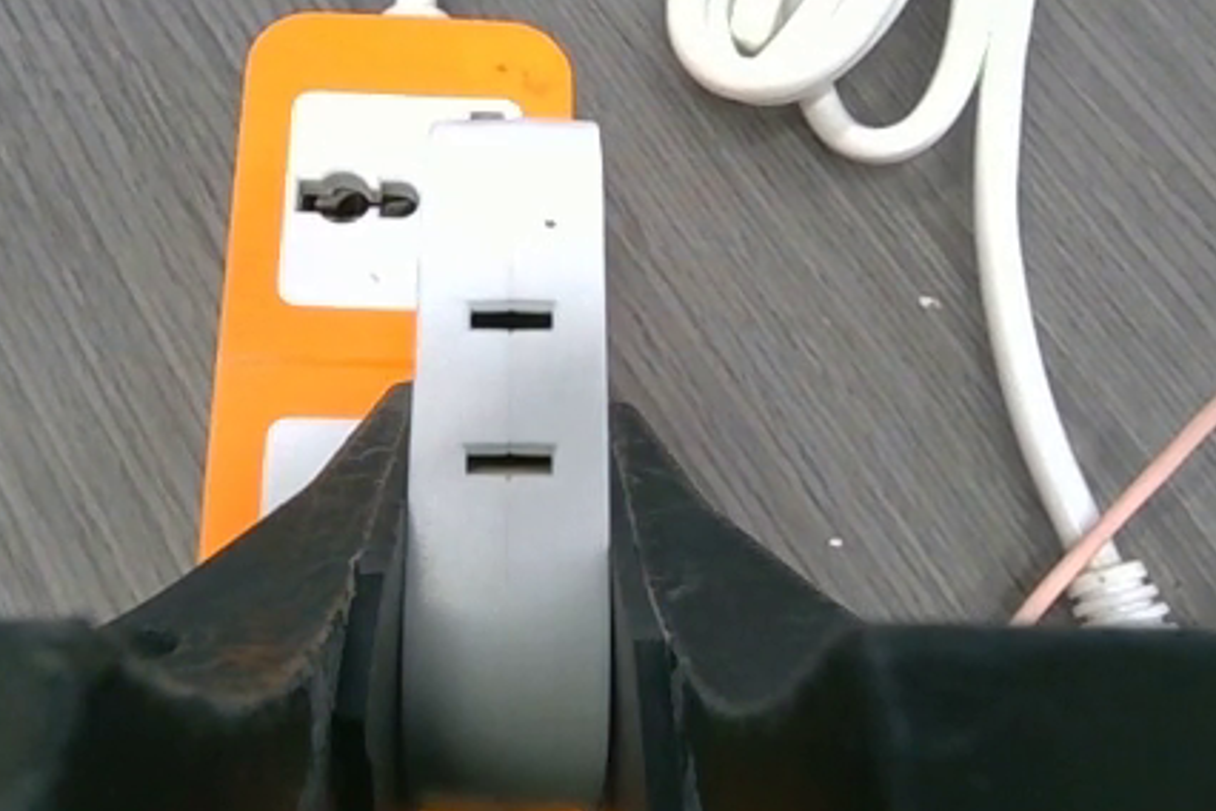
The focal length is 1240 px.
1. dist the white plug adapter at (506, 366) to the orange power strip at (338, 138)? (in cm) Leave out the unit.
7.2
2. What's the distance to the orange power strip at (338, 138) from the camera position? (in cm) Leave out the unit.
16.8
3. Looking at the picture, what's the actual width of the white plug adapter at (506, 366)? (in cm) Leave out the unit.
1.6
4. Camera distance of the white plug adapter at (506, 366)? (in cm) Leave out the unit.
10.6
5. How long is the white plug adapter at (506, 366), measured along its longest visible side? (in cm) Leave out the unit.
5.9
